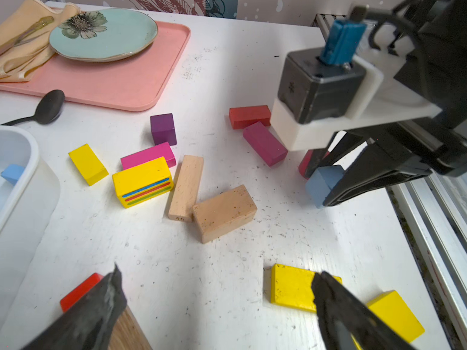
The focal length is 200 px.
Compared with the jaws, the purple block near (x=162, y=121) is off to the left.
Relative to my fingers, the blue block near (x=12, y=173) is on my left.
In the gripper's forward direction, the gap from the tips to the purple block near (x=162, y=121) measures 7.8 in.
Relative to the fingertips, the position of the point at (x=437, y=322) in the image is lower.
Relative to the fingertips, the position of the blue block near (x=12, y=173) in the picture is higher.
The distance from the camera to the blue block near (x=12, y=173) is 8.4 in.
